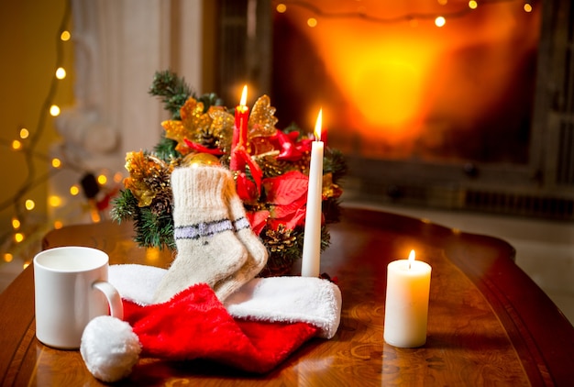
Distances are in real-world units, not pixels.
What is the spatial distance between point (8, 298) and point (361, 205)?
1.71 meters

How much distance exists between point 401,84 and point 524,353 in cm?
175

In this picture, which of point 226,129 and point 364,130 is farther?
point 364,130

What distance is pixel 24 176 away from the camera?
8.66ft

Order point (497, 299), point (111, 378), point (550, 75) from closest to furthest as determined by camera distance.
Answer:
point (111, 378) → point (497, 299) → point (550, 75)

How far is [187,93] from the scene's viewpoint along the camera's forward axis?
1.24m

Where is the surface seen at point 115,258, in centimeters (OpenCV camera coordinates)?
(-26, 10, 114)

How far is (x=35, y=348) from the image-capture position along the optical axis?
0.79 meters

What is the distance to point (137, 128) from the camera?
2.42m

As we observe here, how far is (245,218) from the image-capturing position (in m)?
0.94

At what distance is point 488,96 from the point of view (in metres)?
2.41

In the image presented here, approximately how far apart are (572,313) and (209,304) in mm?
1413

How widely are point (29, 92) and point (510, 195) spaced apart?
5.48ft

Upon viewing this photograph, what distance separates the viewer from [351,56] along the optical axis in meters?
2.53

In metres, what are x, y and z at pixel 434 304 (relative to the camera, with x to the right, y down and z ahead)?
(0.20, 0.15, 1.00)

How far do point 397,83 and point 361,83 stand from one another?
0.12 metres

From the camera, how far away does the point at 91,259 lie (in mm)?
854

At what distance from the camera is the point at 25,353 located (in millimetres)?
781

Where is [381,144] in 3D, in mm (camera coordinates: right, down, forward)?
(326, -168, 2561)

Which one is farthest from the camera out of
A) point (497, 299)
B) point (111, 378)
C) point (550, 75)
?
point (550, 75)

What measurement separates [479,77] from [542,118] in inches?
9.4

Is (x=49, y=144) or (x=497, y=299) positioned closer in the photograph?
(x=497, y=299)
